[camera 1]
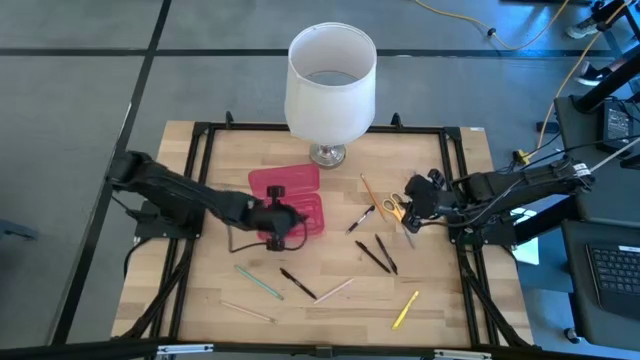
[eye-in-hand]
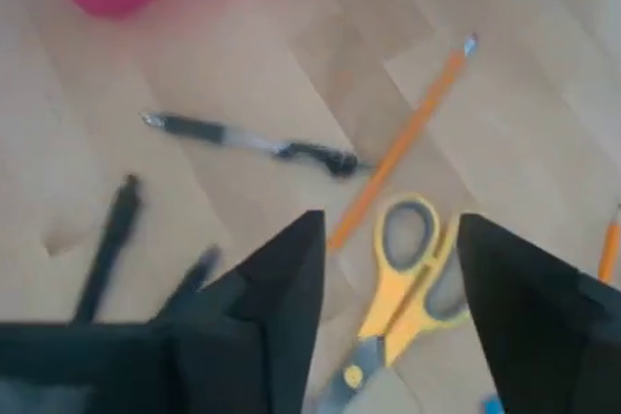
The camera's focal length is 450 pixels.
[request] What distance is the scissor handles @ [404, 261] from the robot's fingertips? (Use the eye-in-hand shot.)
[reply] 5.5 inches
